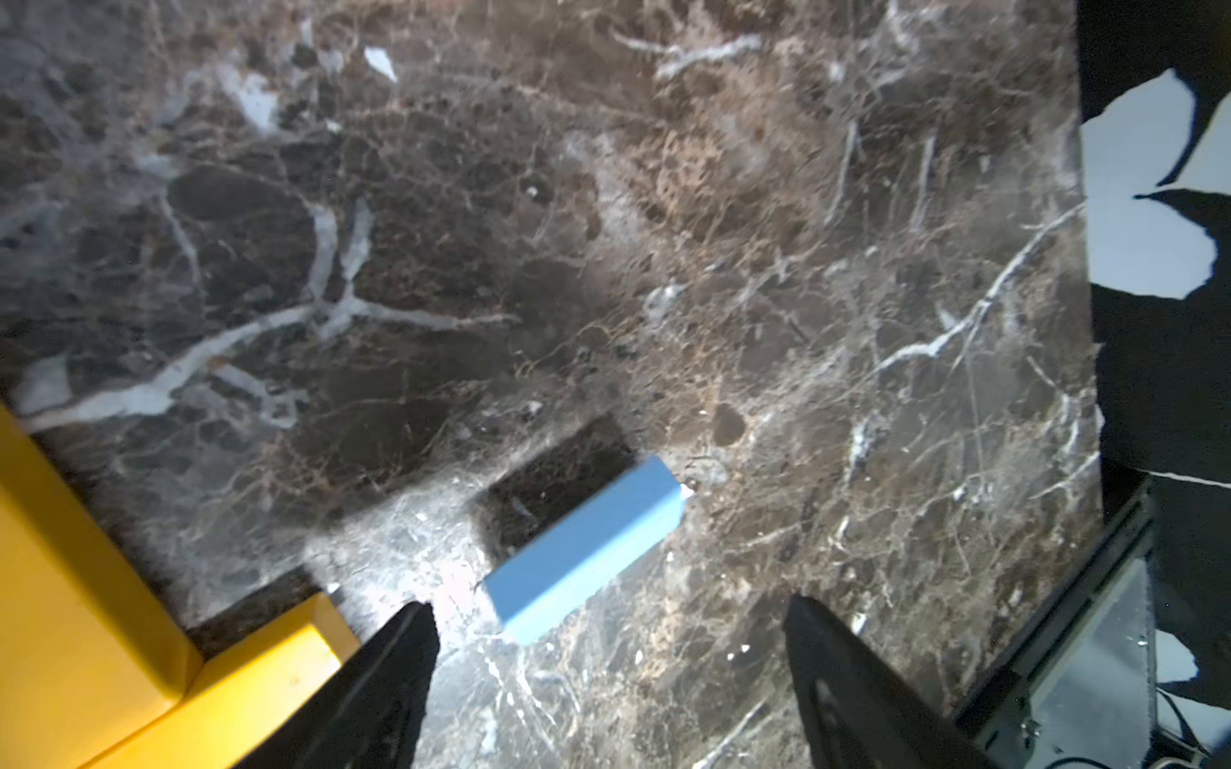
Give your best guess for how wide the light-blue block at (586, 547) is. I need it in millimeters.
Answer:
21 mm
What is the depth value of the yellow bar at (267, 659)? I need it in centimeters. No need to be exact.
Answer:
10 cm
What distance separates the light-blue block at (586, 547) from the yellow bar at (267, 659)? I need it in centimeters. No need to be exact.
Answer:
8 cm
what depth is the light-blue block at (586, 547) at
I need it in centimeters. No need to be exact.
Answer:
12 cm
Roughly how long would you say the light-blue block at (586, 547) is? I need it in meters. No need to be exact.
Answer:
0.06 m
